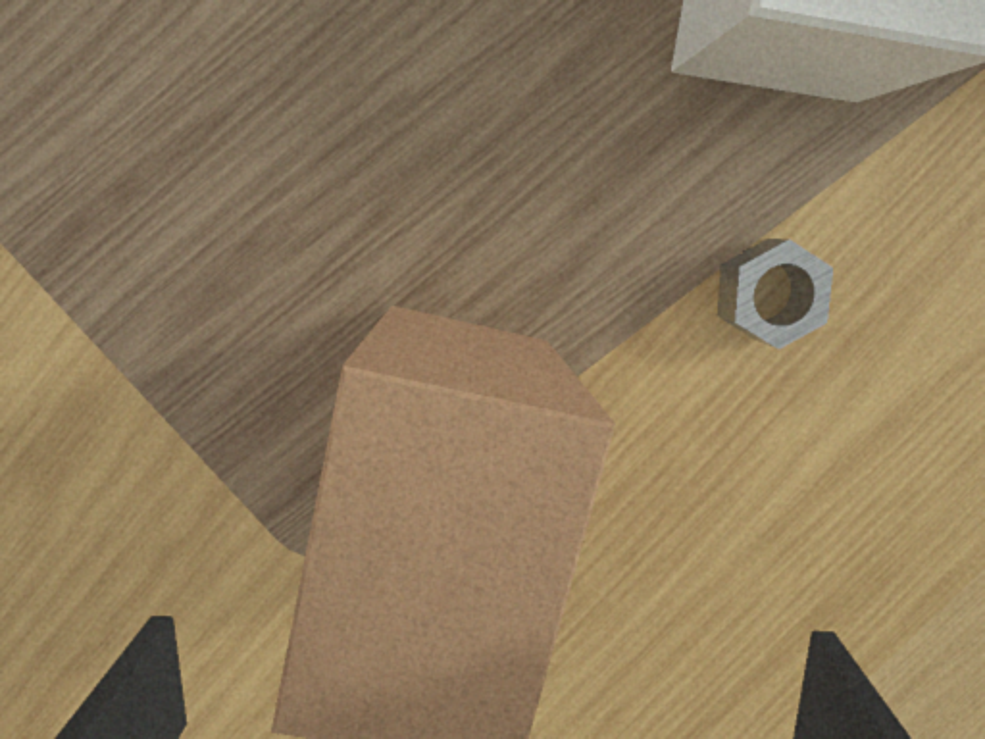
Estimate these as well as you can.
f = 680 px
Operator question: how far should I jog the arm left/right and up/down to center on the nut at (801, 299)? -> 86 millimeters right and 41 millimeters up
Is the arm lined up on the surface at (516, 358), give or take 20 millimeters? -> No
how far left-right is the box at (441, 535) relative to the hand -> 8 millimeters left
